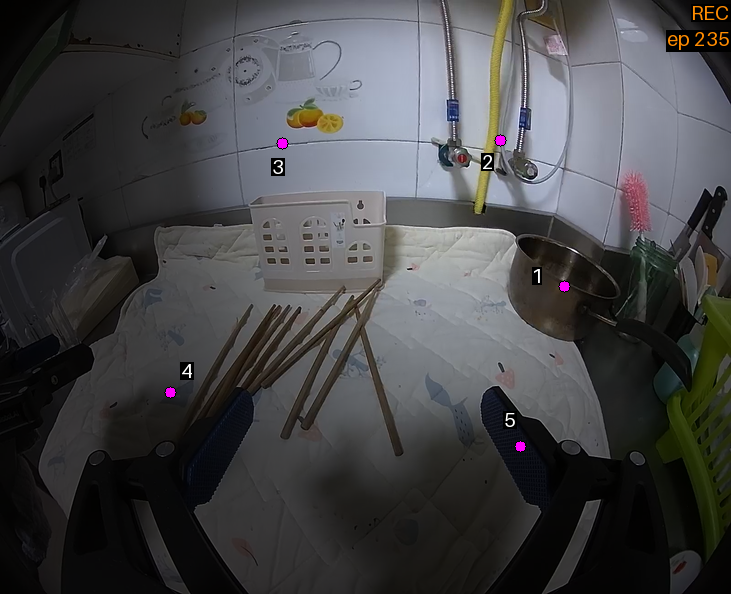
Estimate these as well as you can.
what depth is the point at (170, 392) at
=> 26.1 cm
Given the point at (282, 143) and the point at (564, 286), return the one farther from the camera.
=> The point at (282, 143)
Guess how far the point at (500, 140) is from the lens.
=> 39.3 cm
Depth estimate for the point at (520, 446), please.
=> 7.3 cm
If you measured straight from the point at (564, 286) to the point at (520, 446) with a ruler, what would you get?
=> 29.9 cm
